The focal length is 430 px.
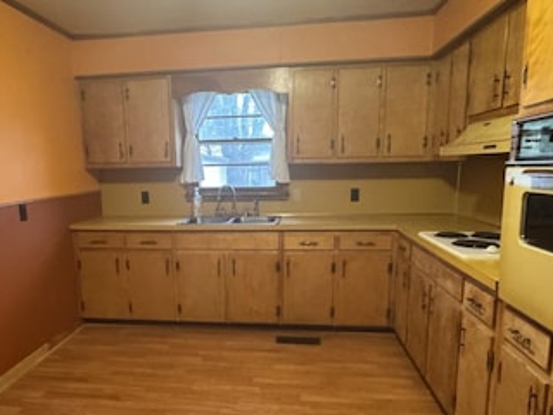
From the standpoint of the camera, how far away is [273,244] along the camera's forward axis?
349 centimetres

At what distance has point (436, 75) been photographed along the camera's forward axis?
144 inches

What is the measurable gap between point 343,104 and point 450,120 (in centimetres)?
83

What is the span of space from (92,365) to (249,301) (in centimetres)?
132

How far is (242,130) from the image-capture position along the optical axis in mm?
3997

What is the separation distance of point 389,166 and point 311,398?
7.40 feet

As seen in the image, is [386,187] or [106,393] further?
[386,187]

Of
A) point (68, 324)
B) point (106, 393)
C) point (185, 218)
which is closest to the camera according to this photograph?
point (106, 393)

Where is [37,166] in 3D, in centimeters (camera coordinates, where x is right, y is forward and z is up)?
(-179, 302, 29)

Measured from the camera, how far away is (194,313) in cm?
353

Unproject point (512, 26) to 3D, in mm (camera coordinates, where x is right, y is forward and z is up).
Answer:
(1189, 2508, 912)

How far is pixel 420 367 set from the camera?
274 cm

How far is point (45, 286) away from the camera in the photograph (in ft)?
9.95

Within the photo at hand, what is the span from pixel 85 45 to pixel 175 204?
1559 millimetres

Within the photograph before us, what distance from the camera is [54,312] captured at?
3.12 metres

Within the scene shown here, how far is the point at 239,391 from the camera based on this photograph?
2542 millimetres

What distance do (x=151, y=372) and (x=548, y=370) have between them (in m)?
2.25

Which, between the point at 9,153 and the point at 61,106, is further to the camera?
the point at 61,106

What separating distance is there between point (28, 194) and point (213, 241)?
143 cm

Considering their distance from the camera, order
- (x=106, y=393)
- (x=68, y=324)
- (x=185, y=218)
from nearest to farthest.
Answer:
(x=106, y=393), (x=68, y=324), (x=185, y=218)

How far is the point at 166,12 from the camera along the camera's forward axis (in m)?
3.22

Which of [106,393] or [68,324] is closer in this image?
[106,393]

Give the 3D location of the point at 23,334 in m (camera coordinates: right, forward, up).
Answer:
(-1.77, 2.71, -0.88)
